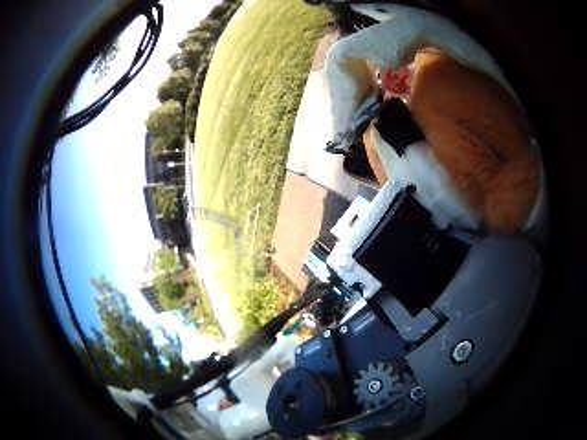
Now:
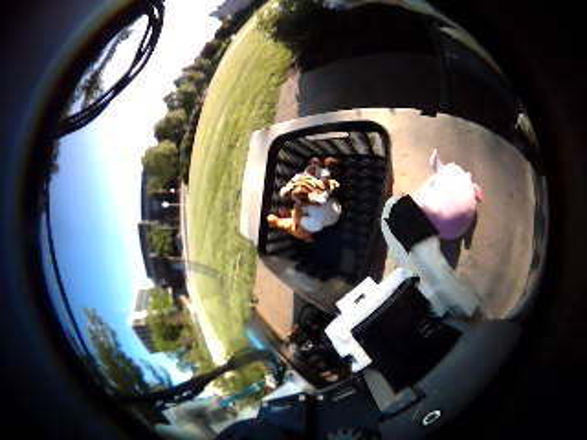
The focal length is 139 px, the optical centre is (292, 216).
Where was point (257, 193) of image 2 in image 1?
[317, 125]
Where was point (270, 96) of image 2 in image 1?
[304, 48]
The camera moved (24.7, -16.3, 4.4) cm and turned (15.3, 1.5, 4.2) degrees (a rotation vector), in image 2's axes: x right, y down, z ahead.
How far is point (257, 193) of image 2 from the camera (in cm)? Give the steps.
Match in image 1: (317, 125)
Lens distortion: too large to triangulate
Depth by eye ≈ 65.4 cm
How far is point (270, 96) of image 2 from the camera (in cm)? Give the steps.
Match in image 1: (304, 48)
Lens distortion: too large to triangulate
Depth by eye ≈ 141.3 cm
